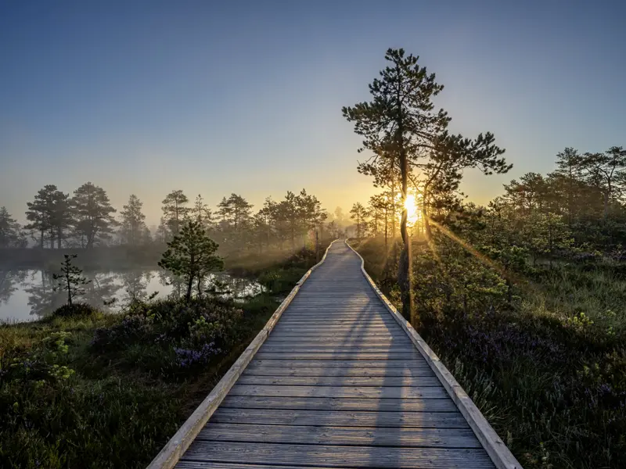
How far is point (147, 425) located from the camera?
4133 millimetres

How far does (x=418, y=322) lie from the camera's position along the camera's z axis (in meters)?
9.43

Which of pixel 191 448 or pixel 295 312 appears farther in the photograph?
pixel 295 312

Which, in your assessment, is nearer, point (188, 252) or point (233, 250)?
point (188, 252)

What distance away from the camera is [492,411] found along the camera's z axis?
459cm

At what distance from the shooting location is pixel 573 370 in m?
6.14

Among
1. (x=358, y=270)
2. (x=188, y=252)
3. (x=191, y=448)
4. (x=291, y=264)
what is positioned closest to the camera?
(x=191, y=448)

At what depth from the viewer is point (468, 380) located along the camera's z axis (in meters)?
5.43

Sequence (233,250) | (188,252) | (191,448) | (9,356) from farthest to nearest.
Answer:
(233,250)
(188,252)
(9,356)
(191,448)

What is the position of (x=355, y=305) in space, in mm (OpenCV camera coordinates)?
(1315, 2184, 9500)

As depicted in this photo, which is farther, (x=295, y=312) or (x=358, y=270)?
(x=358, y=270)

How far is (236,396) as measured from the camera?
399 cm

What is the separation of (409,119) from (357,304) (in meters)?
8.32

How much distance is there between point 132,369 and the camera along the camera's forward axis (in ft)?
22.0

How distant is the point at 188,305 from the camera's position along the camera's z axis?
1033 centimetres

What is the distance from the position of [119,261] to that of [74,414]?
192 feet

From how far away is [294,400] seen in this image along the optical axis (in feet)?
12.7

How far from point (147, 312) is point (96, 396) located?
15.2 feet

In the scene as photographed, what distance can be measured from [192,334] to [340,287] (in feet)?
21.2

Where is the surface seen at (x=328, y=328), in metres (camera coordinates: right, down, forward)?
(0.36, 2.19, 7.17)

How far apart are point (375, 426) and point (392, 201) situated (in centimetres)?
1254

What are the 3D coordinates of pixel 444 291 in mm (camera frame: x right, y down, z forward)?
(4125, 1810, 9695)

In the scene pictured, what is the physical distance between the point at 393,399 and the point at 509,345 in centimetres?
463
